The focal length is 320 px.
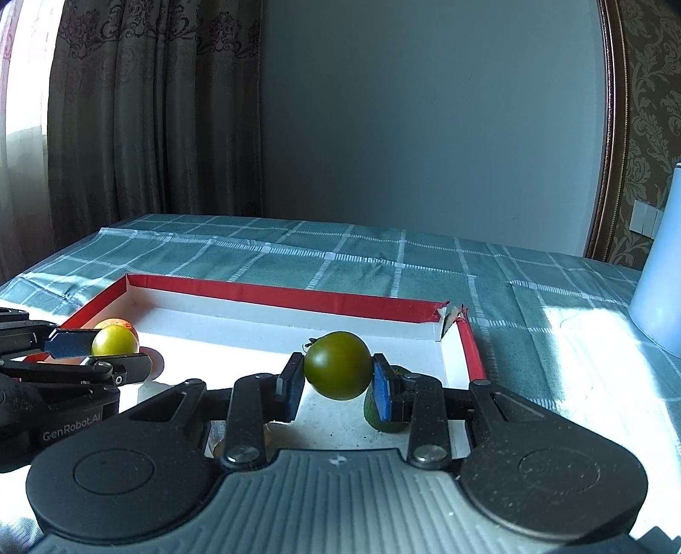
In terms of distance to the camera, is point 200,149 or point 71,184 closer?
point 71,184

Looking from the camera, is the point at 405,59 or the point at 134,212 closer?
the point at 134,212

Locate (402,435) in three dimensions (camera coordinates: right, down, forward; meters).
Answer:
(0.040, 0.092, 0.176)

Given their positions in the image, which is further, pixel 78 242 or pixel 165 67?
pixel 165 67

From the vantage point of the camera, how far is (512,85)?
0.704m

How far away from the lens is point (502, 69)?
0.698 m

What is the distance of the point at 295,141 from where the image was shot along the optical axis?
1135 millimetres

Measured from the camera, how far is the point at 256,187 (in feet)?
4.148

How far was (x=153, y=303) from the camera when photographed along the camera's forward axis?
28.3cm

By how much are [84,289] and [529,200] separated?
1.070 m

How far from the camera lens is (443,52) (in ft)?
2.510

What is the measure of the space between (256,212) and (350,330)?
1.155m

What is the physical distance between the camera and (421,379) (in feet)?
0.308

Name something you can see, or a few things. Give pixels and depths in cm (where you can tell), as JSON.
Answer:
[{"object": "darker green tomato", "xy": [339, 364], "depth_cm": 12.6}, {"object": "dark green fruit", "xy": [374, 414]}]

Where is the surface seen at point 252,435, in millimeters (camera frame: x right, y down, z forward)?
(-19, 34, 64)

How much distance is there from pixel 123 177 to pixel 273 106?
2.189ft

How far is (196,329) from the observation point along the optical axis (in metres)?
0.259

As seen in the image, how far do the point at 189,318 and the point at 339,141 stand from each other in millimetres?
965
